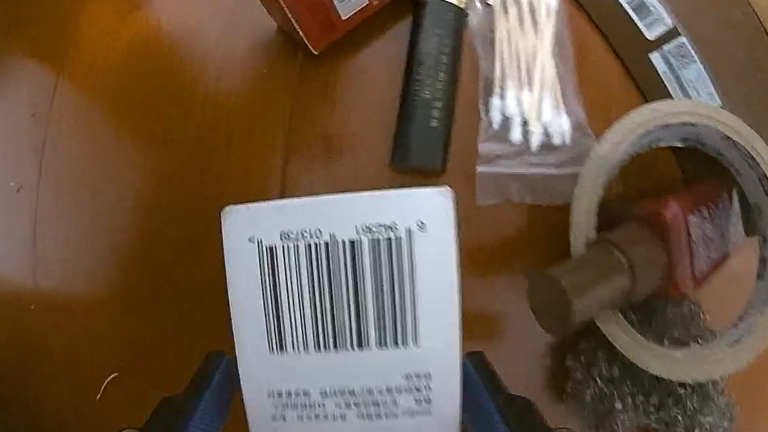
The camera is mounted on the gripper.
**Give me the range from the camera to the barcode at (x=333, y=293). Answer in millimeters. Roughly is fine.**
99

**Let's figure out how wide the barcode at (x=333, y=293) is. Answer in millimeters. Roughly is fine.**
40

